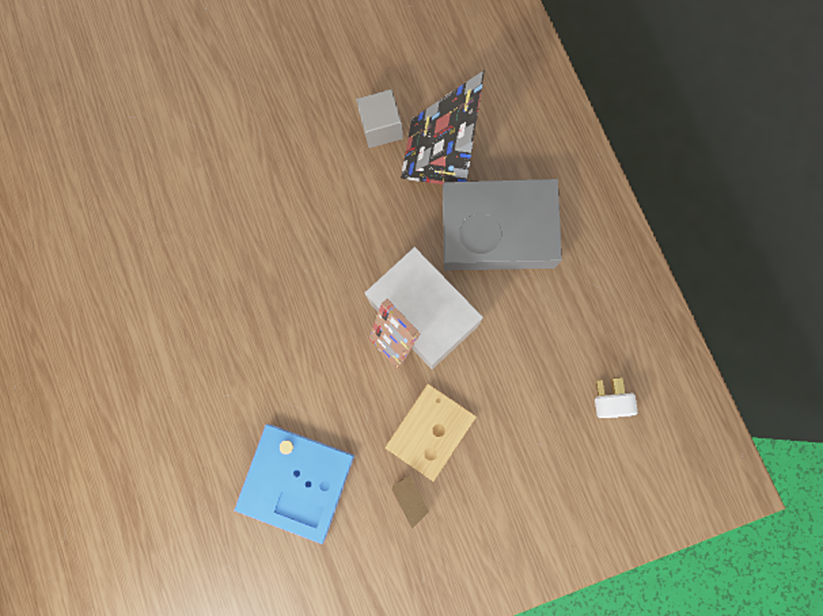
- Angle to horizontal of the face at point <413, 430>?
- 0°
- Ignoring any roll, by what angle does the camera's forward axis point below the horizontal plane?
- 80°
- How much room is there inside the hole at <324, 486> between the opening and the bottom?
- 4 mm
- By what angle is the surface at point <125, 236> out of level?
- 0°
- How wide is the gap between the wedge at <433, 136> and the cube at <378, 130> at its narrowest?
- 6 mm
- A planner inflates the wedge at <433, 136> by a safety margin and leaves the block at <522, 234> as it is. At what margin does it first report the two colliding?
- 7 mm
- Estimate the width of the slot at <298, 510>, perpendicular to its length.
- 24 mm
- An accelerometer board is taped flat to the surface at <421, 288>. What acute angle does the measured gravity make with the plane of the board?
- 90°
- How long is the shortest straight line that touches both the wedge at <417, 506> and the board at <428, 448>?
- 10 mm
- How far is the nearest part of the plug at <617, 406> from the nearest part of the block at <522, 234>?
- 136 mm
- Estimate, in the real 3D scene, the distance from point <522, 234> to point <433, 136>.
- 146 mm
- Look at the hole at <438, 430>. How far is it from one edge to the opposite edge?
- 14 mm
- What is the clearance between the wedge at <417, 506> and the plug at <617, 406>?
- 212 mm
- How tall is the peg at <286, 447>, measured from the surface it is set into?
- 7 mm
